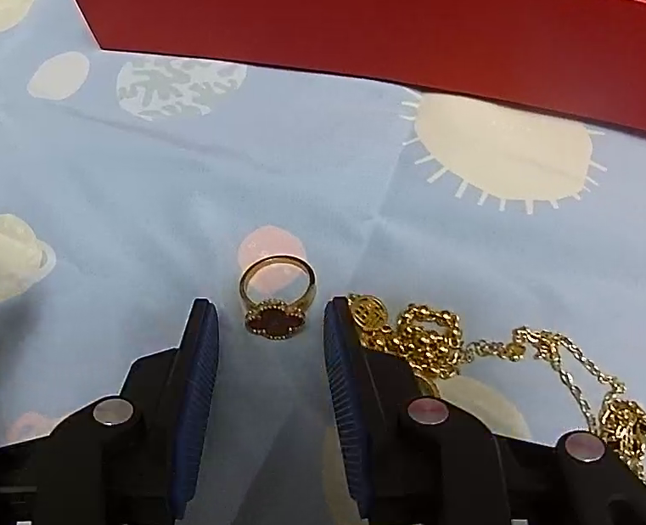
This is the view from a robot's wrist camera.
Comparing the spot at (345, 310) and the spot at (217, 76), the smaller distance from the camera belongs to the spot at (345, 310).
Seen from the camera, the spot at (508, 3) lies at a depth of 12.4 cm.
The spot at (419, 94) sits 16.5 cm from the camera.
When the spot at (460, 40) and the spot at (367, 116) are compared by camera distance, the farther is the spot at (367, 116).
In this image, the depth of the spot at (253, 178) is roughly 15.5 cm.
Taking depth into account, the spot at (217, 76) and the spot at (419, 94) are 7.2 cm apart.
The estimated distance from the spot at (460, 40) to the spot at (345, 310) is 8.7 cm.
